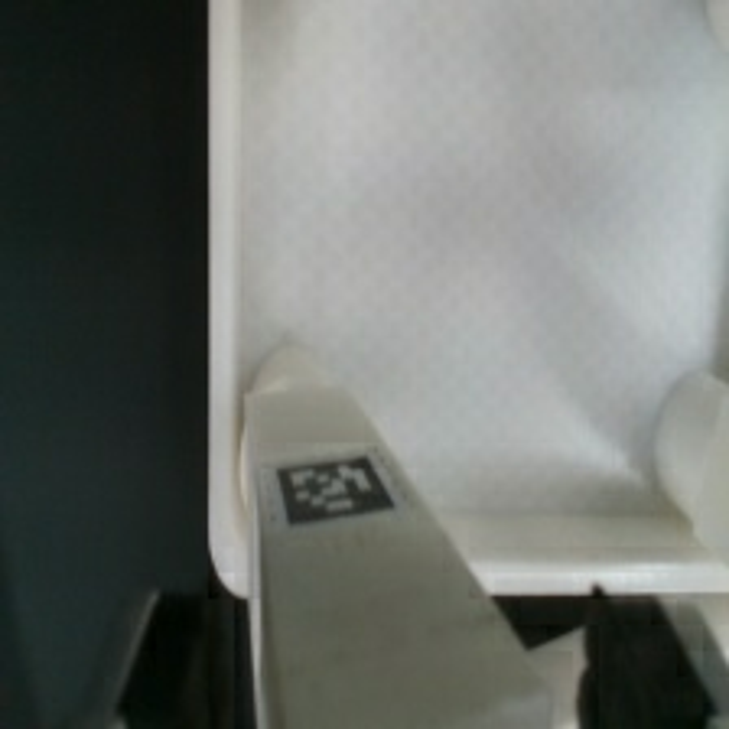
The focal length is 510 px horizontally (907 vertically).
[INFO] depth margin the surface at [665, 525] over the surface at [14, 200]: 1.9 inches.
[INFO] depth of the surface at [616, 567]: 8.0 inches.
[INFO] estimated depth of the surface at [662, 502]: 8.4 inches.
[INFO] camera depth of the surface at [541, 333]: 7.8 inches.
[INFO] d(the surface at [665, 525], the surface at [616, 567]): 1.1 inches.
